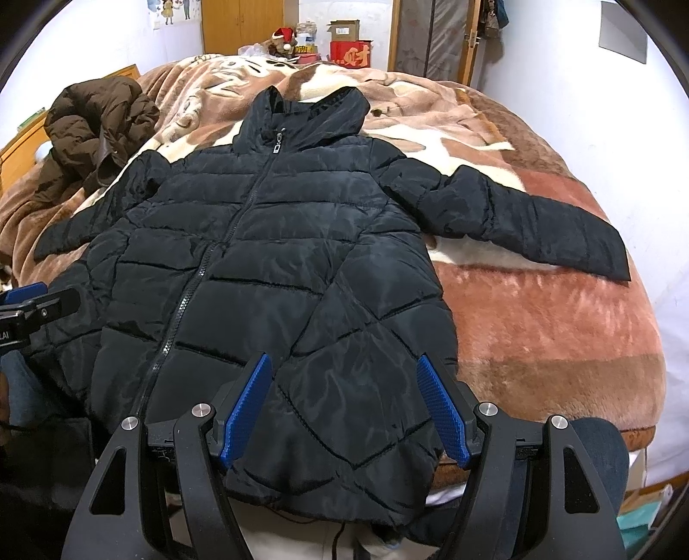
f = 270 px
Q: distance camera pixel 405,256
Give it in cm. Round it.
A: About 25 centimeters.
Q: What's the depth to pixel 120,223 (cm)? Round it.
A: About 29 centimeters.
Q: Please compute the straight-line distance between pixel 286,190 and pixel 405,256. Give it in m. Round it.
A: About 0.20 meters.
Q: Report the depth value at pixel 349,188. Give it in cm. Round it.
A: About 34 centimeters.
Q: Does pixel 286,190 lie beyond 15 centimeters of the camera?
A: Yes.
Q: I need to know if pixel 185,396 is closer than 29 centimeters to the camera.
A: Yes.
